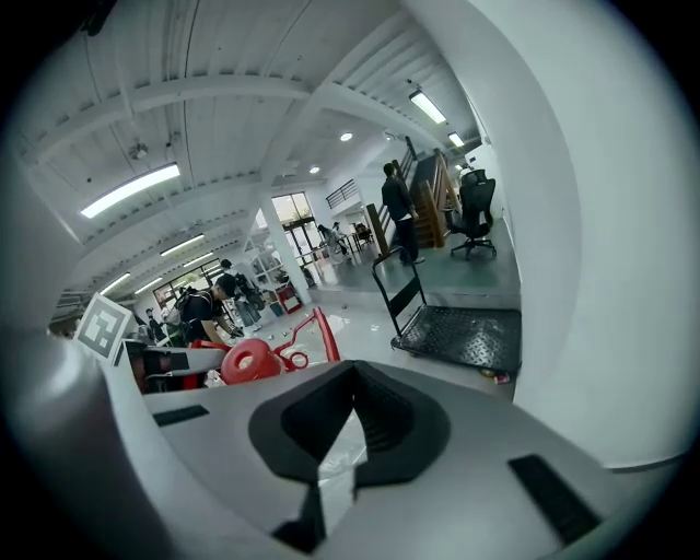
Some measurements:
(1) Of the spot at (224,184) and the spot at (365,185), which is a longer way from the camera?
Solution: the spot at (365,185)
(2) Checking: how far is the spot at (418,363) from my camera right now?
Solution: 1.19m
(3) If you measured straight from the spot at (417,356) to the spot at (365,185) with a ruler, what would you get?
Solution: 3.71m
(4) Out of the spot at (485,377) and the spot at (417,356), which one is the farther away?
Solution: the spot at (417,356)
